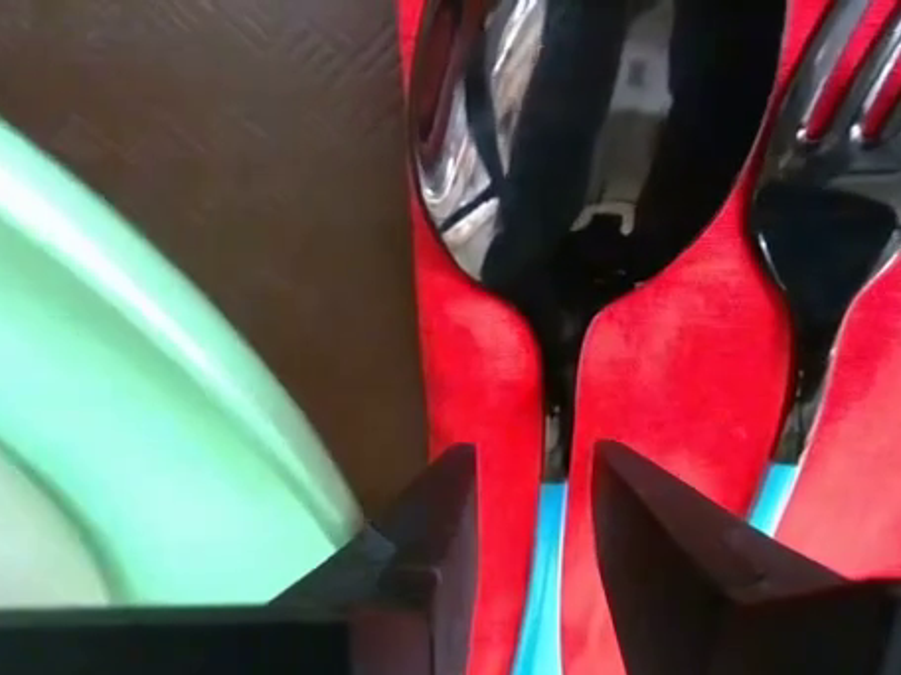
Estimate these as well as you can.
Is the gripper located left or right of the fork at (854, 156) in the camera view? Left.
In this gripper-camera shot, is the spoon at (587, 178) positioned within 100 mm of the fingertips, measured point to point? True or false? True.
